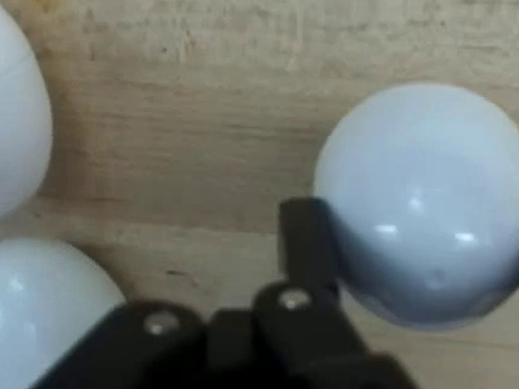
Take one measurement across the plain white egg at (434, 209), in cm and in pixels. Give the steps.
True size: about 4.7 cm
Endpoints: (391, 87), (474, 321)
Apparent size = sqrt((474 - 391)^2 + (321 - 87)^2) = 248 px
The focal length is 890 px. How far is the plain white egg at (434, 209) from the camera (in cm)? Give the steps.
Distance from the camera = focal length * true size / apparent size = 890 * 4.7 / 248 = 16.9 cm
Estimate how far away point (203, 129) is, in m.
0.239
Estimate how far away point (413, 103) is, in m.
0.169
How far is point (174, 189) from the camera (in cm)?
24.7
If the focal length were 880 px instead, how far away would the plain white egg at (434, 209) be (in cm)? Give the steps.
Distance from the camera = focal length * true size / apparent size = 880 * 4.7 / 248 = 16.7 cm
